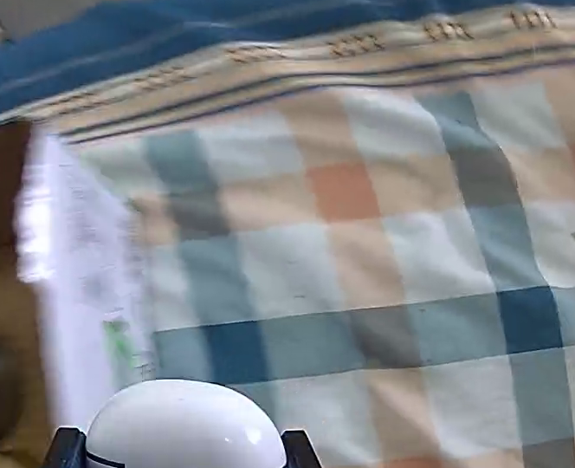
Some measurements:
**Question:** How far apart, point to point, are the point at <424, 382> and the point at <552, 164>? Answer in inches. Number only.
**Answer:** 5.2

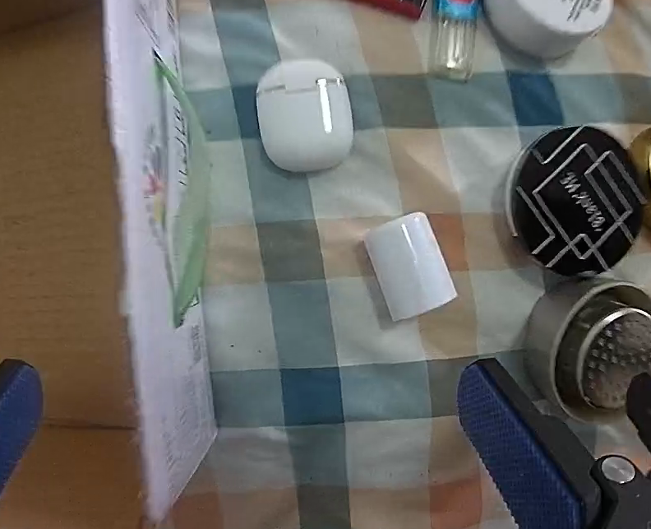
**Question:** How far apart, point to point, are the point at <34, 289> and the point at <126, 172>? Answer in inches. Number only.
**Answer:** 5.9

